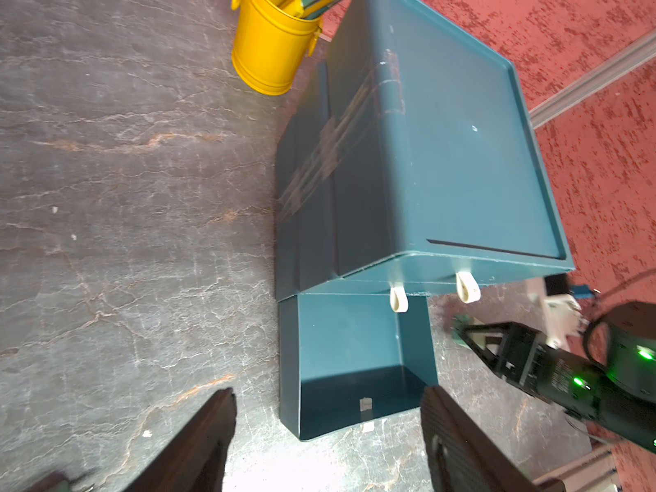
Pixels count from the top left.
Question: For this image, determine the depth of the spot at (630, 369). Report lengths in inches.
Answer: 9.5

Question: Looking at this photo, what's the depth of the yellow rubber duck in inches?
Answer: Not in view.

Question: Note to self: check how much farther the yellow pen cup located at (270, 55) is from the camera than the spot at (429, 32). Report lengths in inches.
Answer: 5.2

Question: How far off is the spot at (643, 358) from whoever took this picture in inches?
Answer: 9.1

